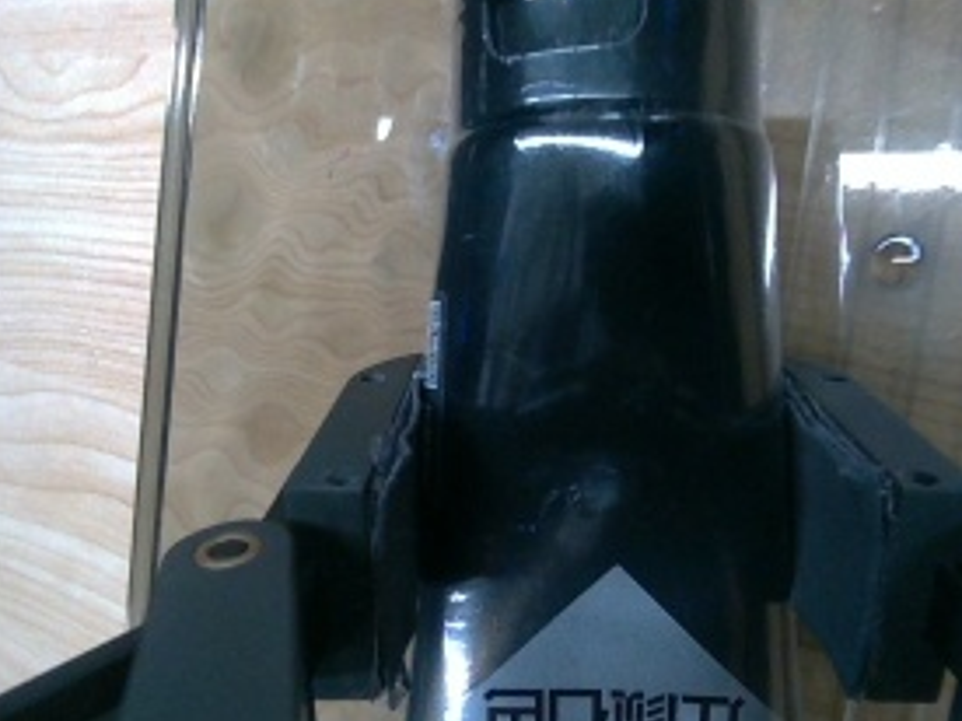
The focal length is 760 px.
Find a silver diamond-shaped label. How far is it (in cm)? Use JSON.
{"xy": [610, 712], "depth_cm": 7.8}
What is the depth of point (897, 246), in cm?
12.3
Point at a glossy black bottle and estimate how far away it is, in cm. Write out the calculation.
Pixel: (606, 439)
Opposite edges: (428, 361), (777, 380)
Apparent size = √((777 − 428)² + (380 − 361)²) = 350 px
Real size ≈ 4.0 cm
Depth = focal length × real size / apparent size = 760 × 4.0 / 350 = 8.7 cm
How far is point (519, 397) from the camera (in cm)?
8.3
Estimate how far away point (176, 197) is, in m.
0.206
